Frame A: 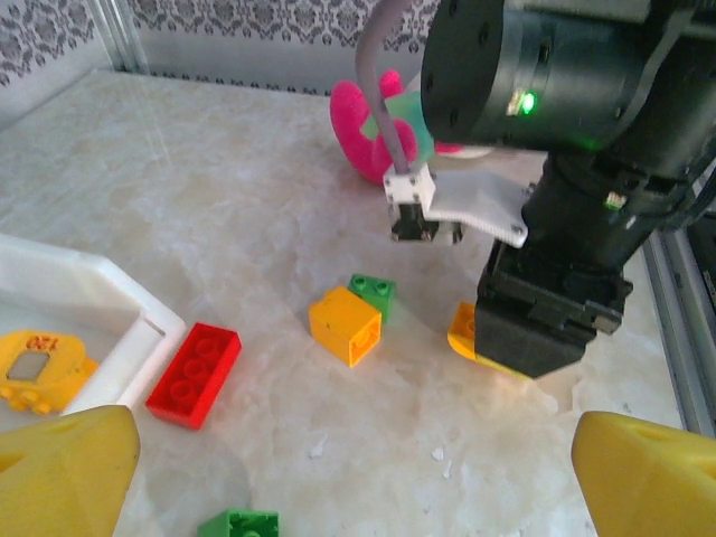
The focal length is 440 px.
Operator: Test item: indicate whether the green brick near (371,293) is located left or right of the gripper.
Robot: right
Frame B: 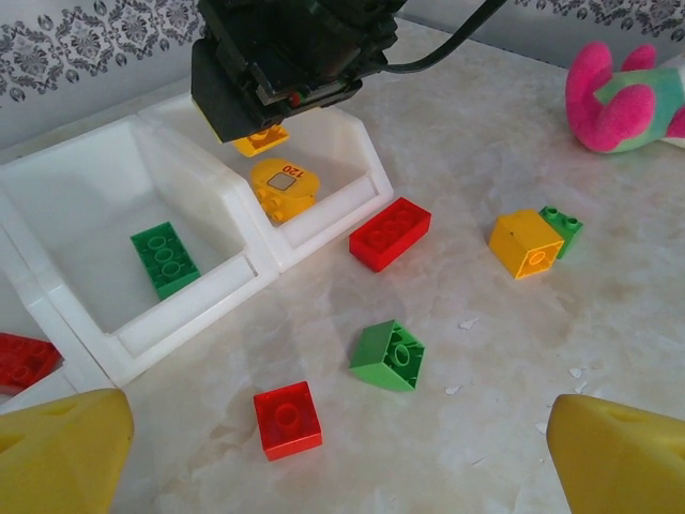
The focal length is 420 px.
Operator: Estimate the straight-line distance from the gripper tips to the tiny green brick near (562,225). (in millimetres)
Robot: 288
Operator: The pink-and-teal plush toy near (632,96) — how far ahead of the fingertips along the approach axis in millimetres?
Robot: 316
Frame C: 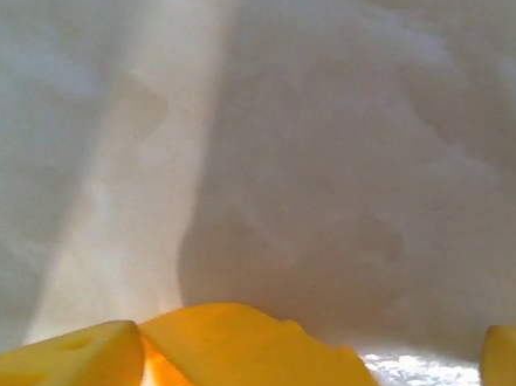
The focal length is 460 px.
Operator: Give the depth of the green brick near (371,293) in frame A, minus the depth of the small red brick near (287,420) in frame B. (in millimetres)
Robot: 78
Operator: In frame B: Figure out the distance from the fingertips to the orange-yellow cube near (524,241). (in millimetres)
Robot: 255
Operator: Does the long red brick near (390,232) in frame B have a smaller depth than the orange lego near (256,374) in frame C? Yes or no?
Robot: no
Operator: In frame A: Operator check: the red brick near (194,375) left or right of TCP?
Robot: left
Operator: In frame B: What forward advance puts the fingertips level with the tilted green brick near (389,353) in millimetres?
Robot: 137
